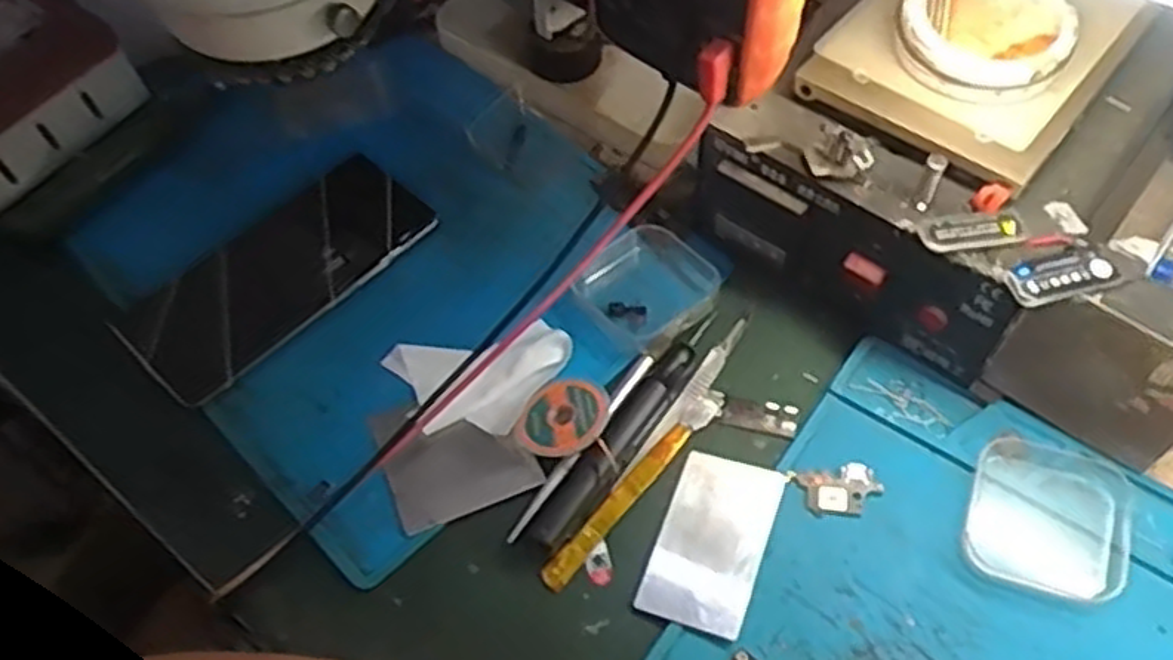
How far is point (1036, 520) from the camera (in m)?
0.393
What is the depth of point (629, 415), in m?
0.429
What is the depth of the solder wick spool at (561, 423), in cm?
43.3
